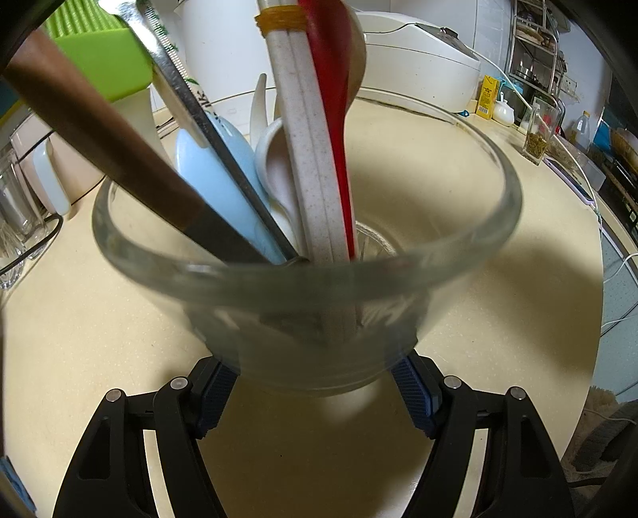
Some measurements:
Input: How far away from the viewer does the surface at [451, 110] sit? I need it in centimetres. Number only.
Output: 35.0
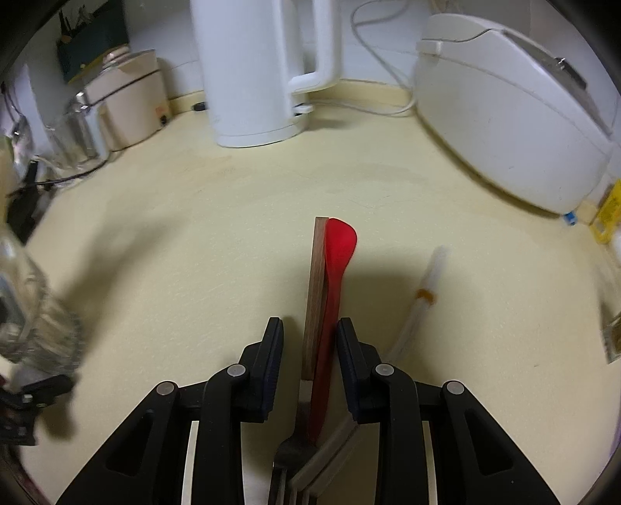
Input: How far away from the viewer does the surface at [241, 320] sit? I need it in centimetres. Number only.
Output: 13.9
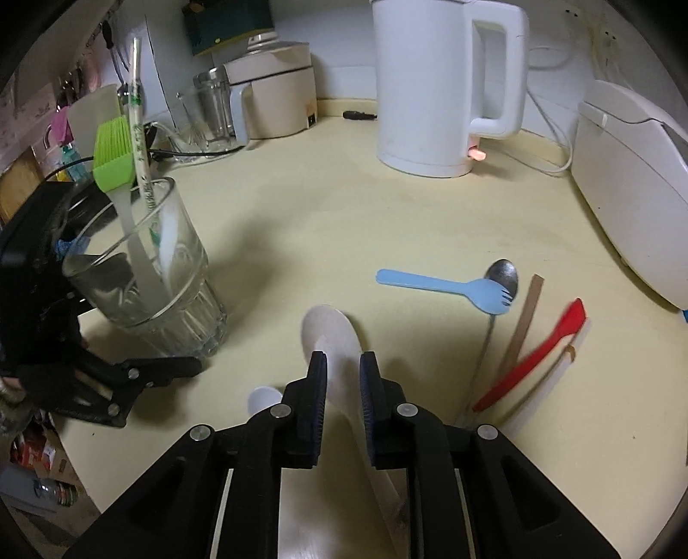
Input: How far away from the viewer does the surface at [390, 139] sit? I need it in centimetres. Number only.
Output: 28.6
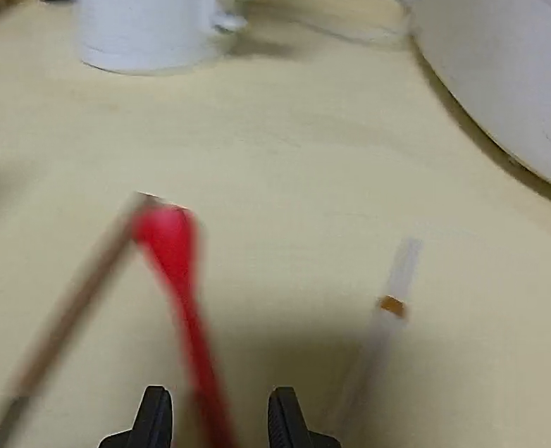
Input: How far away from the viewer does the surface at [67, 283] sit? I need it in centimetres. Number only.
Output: 17.3
